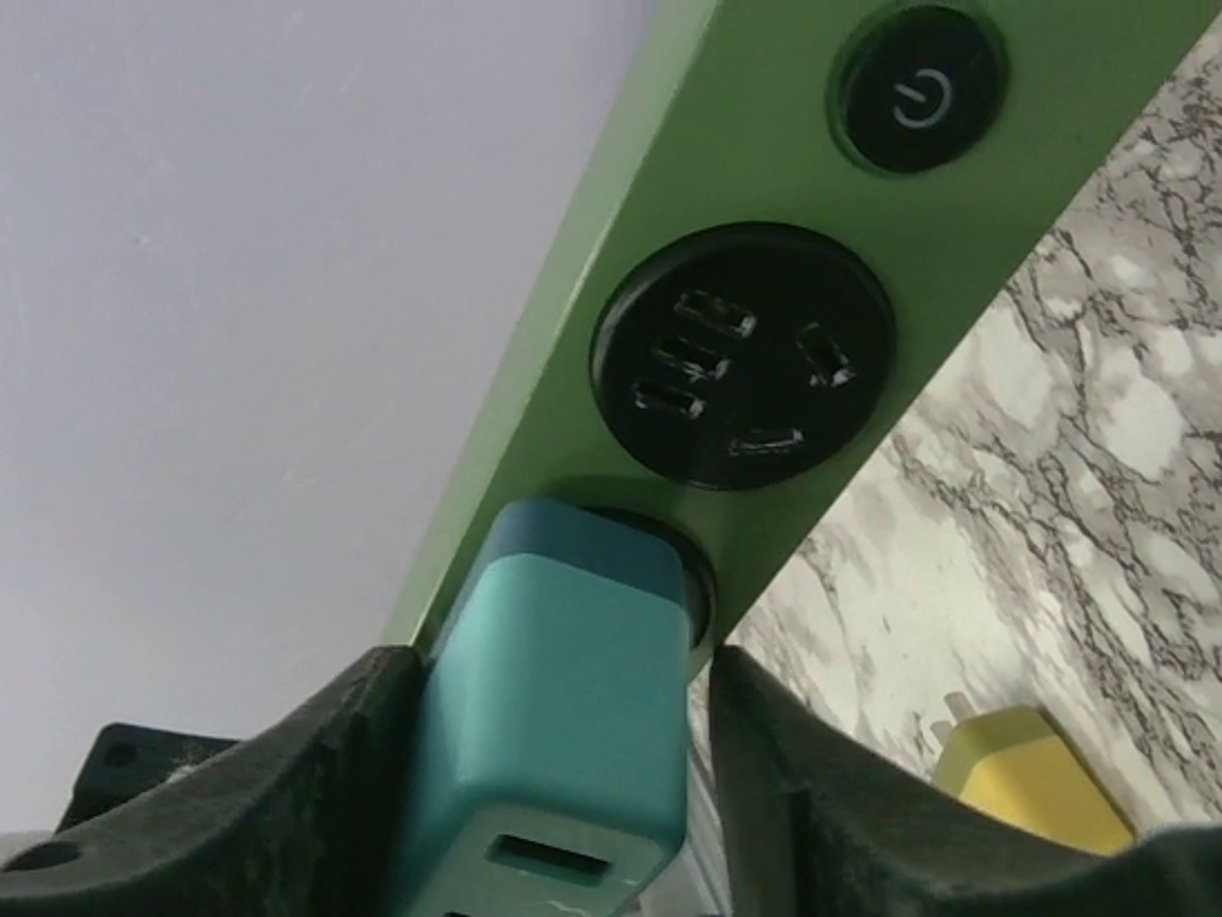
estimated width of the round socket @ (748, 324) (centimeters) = 3
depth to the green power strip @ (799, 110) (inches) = 4
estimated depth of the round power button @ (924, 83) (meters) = 0.09
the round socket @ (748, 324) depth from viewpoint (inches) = 4
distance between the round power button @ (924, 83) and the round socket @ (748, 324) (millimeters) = 29
